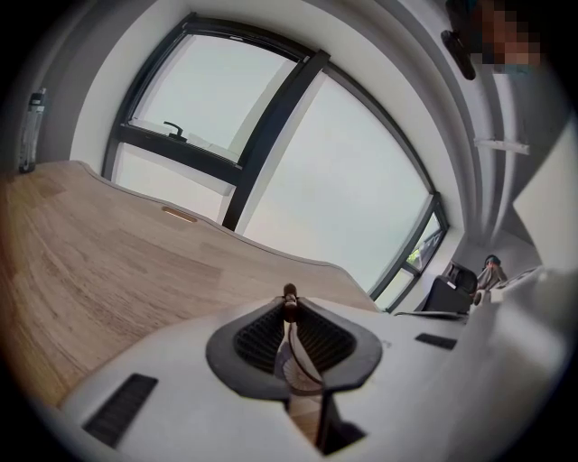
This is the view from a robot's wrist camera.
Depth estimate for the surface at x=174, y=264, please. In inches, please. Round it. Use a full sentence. The surface at x=174, y=264 is at a depth of 8 inches.
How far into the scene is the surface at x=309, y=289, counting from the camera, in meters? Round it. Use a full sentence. The estimated depth of the surface at x=309, y=289 from the camera is 0.34 meters.
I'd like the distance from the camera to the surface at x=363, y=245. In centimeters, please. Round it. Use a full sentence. Looking through the camera, the surface at x=363, y=245 is about 110 centimeters away.
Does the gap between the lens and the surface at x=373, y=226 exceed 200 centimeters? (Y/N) N
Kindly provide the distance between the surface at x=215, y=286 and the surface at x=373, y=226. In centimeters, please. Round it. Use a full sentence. A straight line from the surface at x=215, y=286 to the surface at x=373, y=226 would be 120 centimeters long.
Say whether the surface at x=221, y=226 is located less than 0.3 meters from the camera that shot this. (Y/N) N
